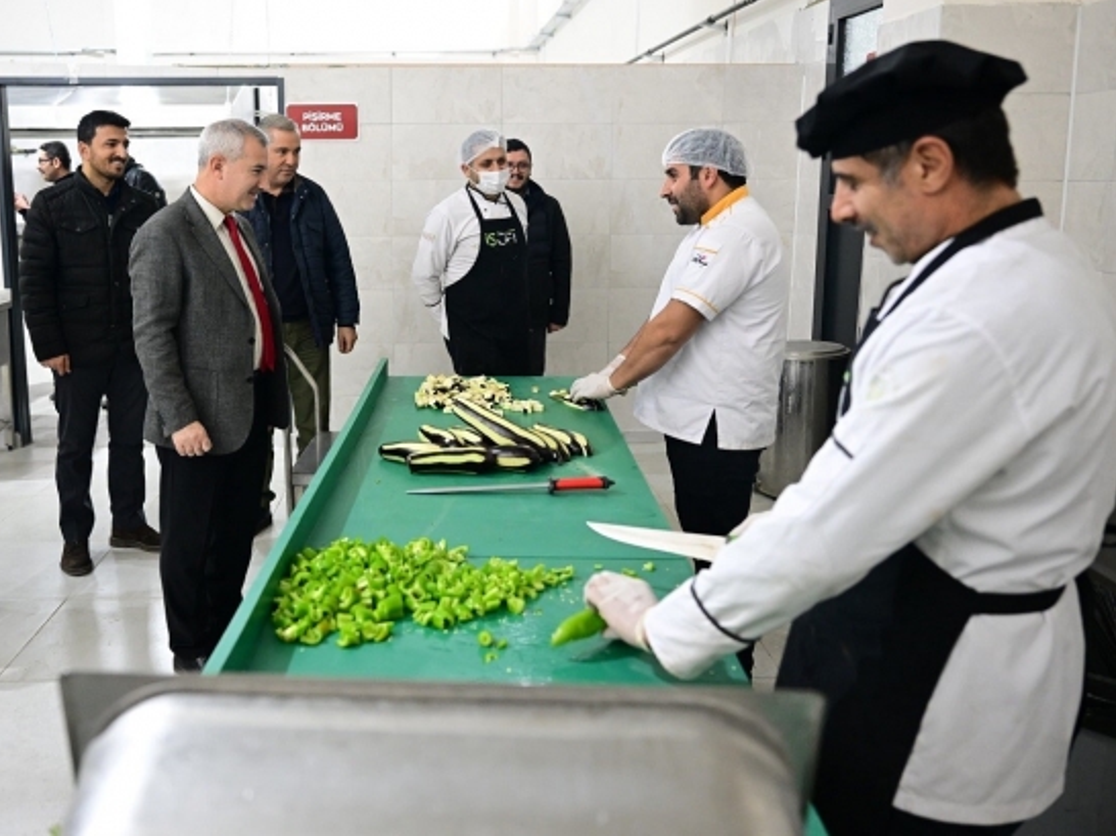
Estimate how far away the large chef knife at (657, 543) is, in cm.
178.8
